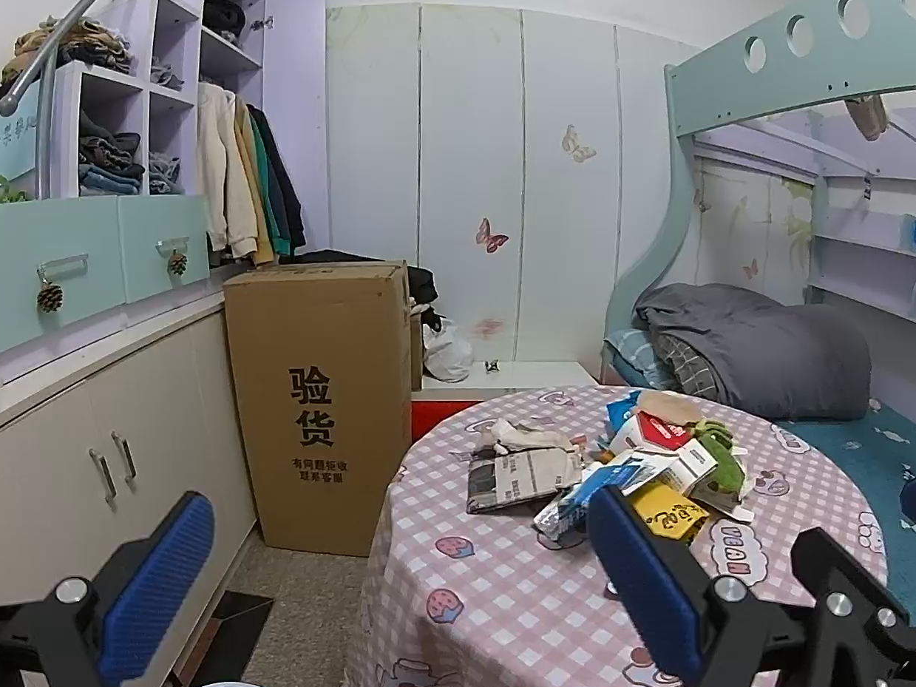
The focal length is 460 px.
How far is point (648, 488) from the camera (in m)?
0.331
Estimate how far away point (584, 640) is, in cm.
24.3
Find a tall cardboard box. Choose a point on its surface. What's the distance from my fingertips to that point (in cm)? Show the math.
Where the fingertips would meet: at (397, 482), depth: about 13.1 cm
Tall cardboard box: at (319, 335), depth: about 108.6 cm
Ahead = object depth - fingertip depth = 108.6 - 13.1 = 95.5 cm
Right of the fingertips: about -19.1 cm
Down from the fingertips: about -10.4 cm
Distance = sqrt(ahead^2 + right^2 + down^2) = sqrt(95.5^2 + (-19.1)^2 + (-10.4)^2) = 97.9 cm
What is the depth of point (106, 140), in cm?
73.4
